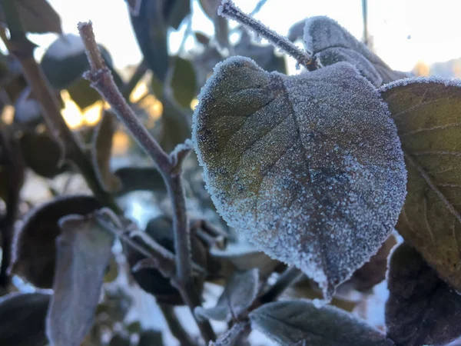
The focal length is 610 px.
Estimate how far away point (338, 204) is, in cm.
13.2
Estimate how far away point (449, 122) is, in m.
0.153
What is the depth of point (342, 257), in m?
0.127
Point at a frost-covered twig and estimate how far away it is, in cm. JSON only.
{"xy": [161, 163], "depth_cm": 18.9}
